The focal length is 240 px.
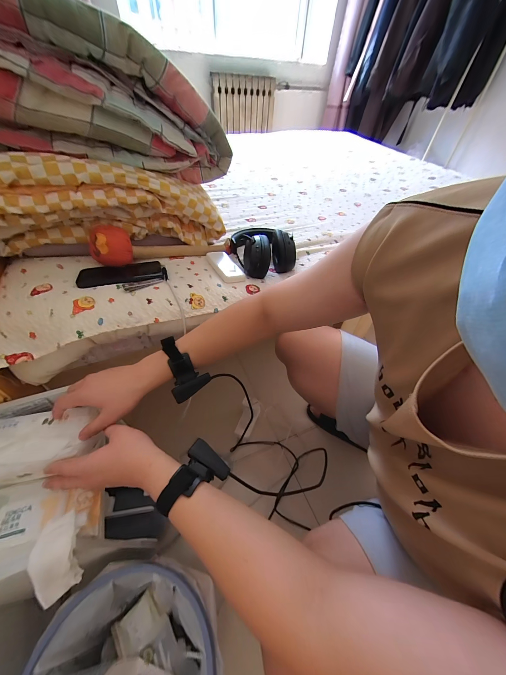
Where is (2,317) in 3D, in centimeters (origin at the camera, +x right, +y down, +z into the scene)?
(-43.7, -3.5, 41.6)

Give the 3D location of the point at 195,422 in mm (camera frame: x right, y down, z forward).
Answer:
(-191, 282, 792)

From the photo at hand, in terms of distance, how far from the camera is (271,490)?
2.260 feet

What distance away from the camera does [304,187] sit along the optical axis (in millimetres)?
1205

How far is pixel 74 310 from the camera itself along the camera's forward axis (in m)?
0.427

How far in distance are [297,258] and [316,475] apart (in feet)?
2.134

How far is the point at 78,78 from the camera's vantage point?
40.3cm

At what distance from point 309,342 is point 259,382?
48.7cm

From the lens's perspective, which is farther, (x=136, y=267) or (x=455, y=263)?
(x=136, y=267)

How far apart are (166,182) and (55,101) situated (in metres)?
0.198

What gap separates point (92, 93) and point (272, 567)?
74.1 centimetres

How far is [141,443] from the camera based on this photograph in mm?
353

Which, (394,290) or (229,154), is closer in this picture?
(394,290)

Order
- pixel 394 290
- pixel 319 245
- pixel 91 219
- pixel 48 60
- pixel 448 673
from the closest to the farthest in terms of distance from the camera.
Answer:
pixel 448 673
pixel 394 290
pixel 48 60
pixel 91 219
pixel 319 245

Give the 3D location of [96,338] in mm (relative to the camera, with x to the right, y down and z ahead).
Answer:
(-285, 2, 433)

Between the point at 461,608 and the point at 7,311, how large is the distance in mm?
680

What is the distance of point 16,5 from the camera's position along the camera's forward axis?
13.21 inches

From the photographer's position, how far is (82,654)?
403 mm

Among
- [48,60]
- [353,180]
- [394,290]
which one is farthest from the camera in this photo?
[353,180]

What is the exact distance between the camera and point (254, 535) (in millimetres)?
276

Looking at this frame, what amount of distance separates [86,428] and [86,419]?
0.050 m

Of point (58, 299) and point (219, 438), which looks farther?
point (219, 438)

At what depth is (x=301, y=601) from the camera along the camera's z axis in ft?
0.722
